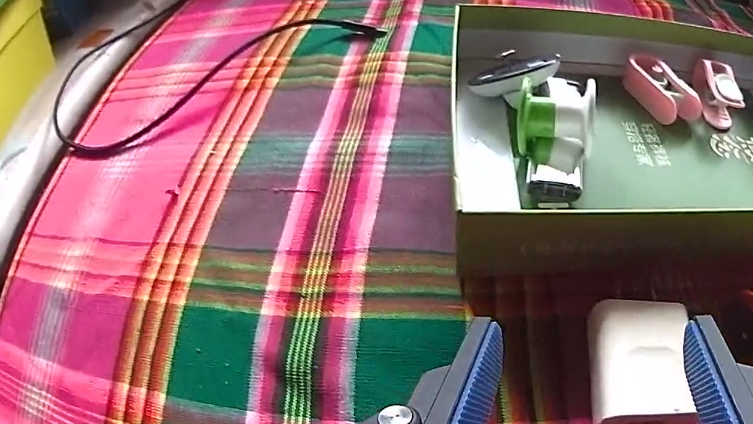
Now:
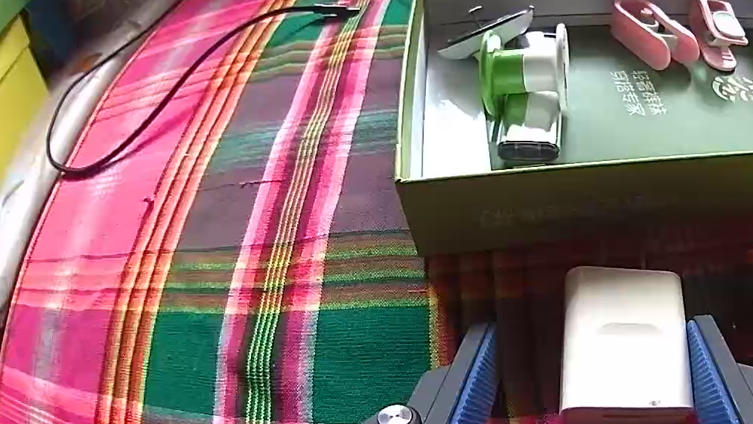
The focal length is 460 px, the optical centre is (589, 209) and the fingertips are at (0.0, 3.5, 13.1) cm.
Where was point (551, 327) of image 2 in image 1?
[573, 345]
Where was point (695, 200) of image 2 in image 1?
[698, 246]
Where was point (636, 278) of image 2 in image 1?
[653, 308]
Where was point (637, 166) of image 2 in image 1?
[659, 216]
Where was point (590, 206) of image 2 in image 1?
[611, 244]
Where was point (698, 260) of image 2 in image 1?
[698, 296]
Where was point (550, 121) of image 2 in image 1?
[574, 165]
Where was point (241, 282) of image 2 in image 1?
[278, 285]
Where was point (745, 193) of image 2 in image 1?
[739, 242]
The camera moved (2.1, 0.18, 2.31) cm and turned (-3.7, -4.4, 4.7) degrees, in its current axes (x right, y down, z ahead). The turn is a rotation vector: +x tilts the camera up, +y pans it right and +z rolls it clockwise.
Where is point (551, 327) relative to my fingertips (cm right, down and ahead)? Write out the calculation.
In image 1: (573, 345)
Lens distortion: small
Corrected for the turn = (573, 345) rotated by (3.7, 4.4, -4.7) degrees = (618, 313)
Parallax in x = 618 - 551 = 67 px
Pixels from centre = 618 - 589 = 29 px
Depth = (focal length · move right - pixels from centre · move ahead) / parallax = (460 · 2.1 - 29 · 2.31) / 67 = (966 - 66.99) / 67 = 899.01 / 67 = 13.4 cm
Right of the camera = (x - centre x) · depth / focal length = (551 - 589) · 13.4 / 460 = -1.1 cm
Down from the camera = (y - centre y) · depth / focal length = (327 - 209) · 13.4 / 460 = 3.4 cm
Offset = (right, down, depth) - fingertips = (-1.1, 3.4, 13.4) - (0.0, 3.5, 13.1) = (-1.1, -0.1, 0.3) cm
Would closing now pinch that exact spot? yes
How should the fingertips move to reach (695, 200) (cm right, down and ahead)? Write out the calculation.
In image 1: (698, 246)
Lens distortion: small
Corrected for the turn = (698, 246) rotated by (3.7, 4.4, -4.7) degrees = (737, 206)
Parallax in x = 737 - 695 = 42 px
Pixels from centre = 737 - 589 = 148 px
Depth = (focal length · move right - pixels from centre · move ahead) / parallax = (460 · 2.1 - 148 · 2.31) / 42 = (966 - 341.88) / 42 = 624.12 / 42 = 14.9 cm
Right of the camera = (x - centre x) · depth / focal length = (695 - 589) · 14.9 / 460 = 3.4 cm
Down from the camera = (y - centre y) · depth / focal length = (200 - 209) · 14.9 / 460 = -0.3 cm
Offset = (right, down, depth) - fingertips = (3.4, -0.3, 14.9) - (0.0, 3.5, 13.1) = (3.4, -3.8, 1.8) cm
Would closing now pinch that exact spot? no
